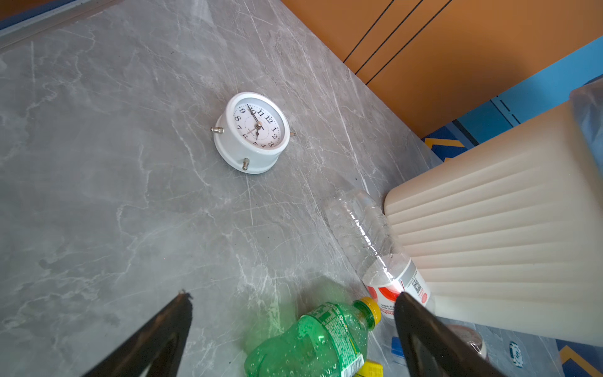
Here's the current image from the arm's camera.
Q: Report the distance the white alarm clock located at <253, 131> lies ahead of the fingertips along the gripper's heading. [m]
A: 0.191 metres.
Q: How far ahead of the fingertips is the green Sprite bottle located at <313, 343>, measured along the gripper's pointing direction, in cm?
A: 4.9 centimetres.
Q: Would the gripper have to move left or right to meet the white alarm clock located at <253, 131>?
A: Left.
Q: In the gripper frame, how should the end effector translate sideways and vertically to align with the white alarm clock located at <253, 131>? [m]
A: 0.045 metres to the left, 0.028 metres up.
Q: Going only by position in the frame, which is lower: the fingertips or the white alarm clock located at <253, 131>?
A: The fingertips.
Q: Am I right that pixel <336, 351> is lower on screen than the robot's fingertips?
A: Yes.
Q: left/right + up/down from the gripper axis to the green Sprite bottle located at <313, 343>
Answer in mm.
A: 19 millimetres to the right, 118 millimetres down.
